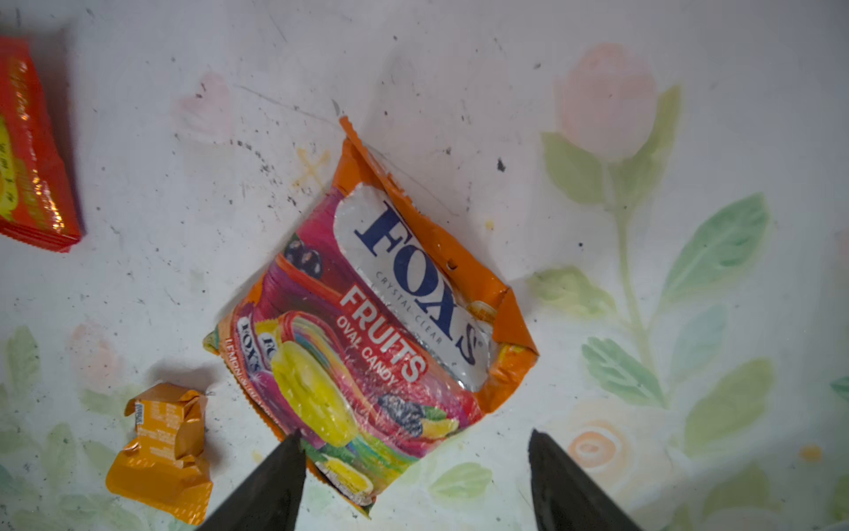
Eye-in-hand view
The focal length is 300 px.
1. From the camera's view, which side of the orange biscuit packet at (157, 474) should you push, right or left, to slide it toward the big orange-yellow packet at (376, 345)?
left
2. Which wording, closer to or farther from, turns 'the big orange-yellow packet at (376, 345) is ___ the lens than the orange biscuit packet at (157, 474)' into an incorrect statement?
farther from
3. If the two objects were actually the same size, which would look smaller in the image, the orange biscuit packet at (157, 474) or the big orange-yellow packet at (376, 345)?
the orange biscuit packet
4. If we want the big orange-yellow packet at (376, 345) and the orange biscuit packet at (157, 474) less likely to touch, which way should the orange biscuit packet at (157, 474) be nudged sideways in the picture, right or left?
left
